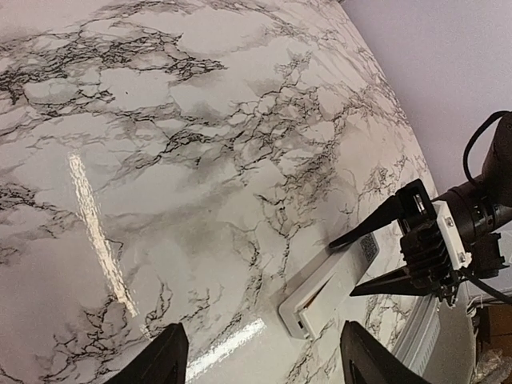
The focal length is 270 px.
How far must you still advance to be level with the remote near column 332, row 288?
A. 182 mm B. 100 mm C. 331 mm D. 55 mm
B
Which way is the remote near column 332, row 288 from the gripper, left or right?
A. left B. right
B
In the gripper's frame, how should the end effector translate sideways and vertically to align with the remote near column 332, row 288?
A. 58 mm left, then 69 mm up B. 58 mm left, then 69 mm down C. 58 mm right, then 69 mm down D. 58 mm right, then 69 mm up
C
